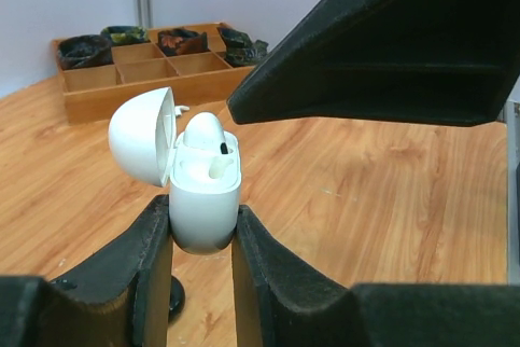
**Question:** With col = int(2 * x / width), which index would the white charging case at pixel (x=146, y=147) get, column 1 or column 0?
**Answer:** column 0

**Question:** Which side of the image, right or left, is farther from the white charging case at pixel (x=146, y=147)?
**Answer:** right

